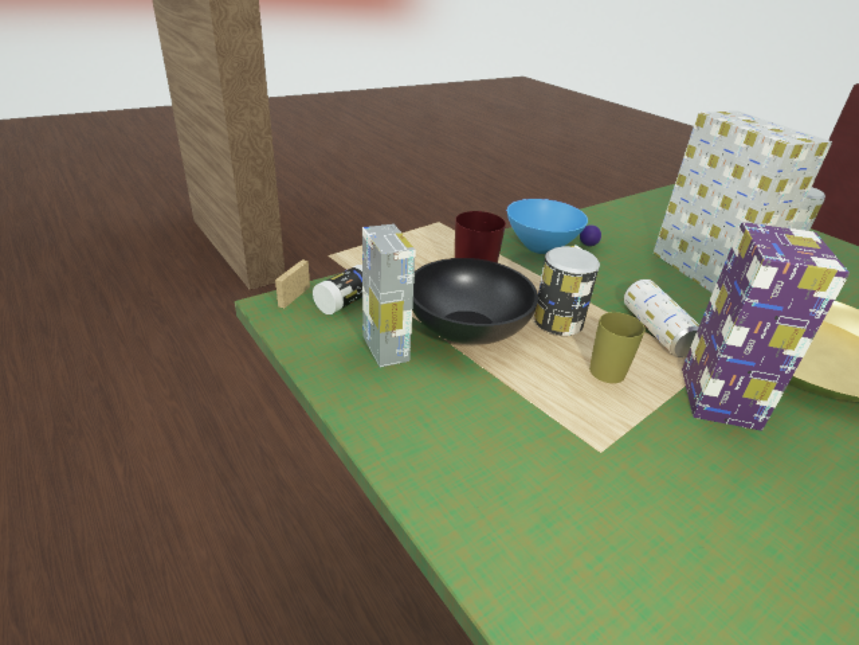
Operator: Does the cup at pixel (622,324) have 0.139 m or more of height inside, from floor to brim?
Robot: nope
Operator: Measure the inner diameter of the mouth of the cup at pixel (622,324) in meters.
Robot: approx. 0.054 m
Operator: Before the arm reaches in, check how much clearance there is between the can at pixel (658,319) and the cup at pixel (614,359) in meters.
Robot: approx. 0.072 m
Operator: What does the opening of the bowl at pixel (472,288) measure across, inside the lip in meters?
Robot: approx. 0.172 m
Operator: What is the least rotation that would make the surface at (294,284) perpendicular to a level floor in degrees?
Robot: approx. 0°
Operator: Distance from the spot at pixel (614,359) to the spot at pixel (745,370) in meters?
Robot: approx. 0.143 m
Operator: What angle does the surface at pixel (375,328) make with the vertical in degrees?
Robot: approx. 0°
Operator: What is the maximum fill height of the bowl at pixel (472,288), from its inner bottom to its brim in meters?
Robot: approx. 0.063 m
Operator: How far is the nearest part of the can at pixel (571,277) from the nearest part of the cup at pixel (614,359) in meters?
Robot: approx. 0.054 m
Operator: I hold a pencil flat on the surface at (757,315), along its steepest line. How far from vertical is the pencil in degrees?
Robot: approx. 0°
